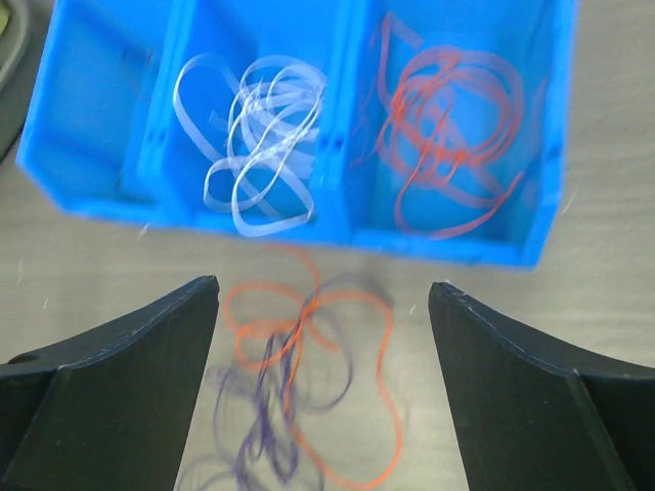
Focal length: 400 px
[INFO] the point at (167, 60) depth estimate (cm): 33.7
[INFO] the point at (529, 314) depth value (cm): 33.4
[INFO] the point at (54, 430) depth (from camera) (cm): 6.4
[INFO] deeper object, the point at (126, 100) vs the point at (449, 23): point at (126, 100)
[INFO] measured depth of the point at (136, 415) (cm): 9.0
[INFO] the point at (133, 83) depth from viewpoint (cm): 46.7
